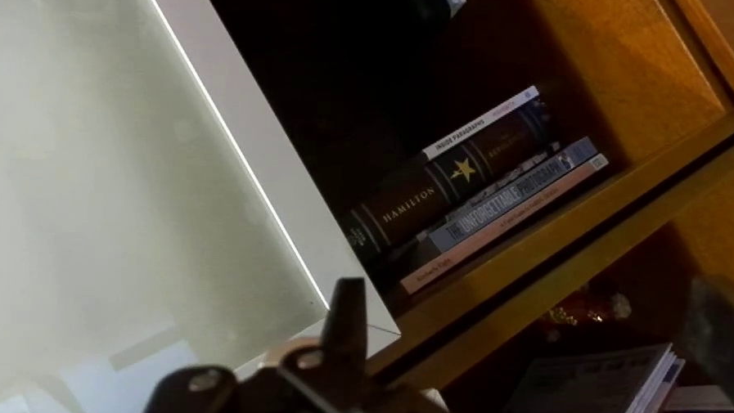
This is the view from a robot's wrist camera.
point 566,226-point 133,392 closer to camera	Point 133,392
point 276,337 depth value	24.2 centimeters
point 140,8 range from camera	27.3 centimeters
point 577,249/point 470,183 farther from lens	Point 470,183
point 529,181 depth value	50.7 centimeters
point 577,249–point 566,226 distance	1.5 centimeters
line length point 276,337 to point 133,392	5.4 centimeters
